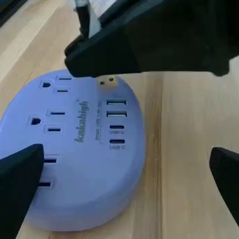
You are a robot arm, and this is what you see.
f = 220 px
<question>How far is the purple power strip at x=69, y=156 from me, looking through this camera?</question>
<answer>0.113 m.</answer>
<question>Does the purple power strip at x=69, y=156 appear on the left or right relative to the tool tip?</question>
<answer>Left.</answer>
